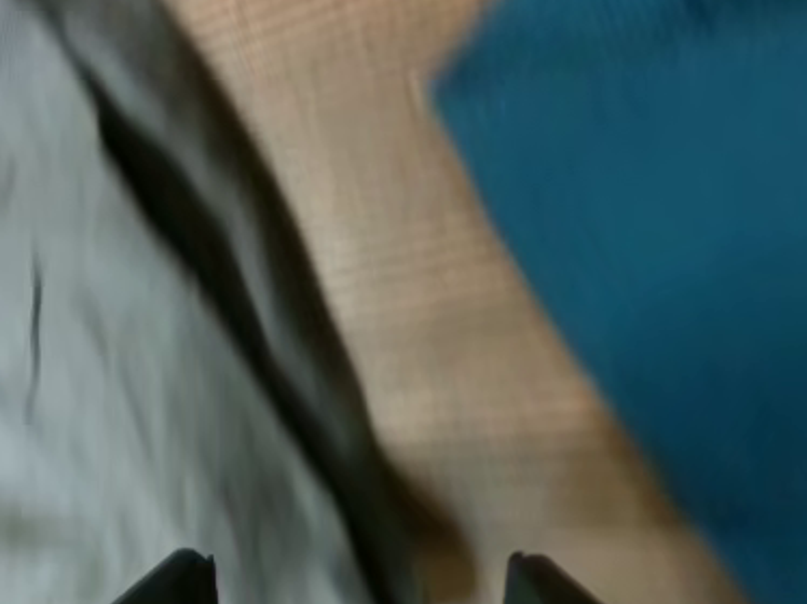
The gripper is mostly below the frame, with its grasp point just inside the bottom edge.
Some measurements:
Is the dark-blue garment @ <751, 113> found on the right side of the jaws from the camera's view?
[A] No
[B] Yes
[B] Yes
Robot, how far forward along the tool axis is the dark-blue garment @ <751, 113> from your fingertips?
6 millimeters
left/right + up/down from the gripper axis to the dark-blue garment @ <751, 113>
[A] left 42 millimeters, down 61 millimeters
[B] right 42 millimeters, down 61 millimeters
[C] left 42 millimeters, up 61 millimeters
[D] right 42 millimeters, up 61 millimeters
[D] right 42 millimeters, up 61 millimeters
